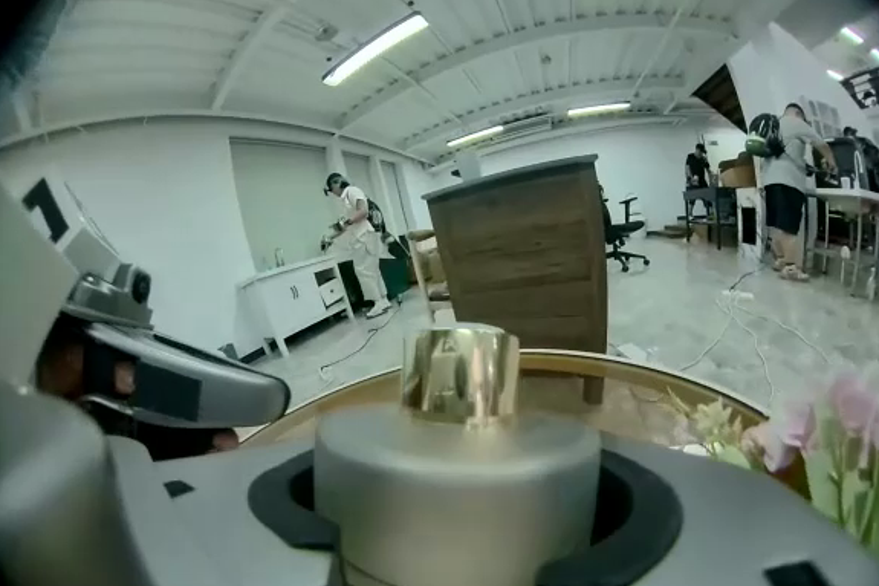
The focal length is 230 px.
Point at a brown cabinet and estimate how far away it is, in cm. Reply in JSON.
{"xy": [520, 268], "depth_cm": 62.3}
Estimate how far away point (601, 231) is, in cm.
51.7
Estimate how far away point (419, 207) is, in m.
4.840
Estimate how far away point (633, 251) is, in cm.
285.5
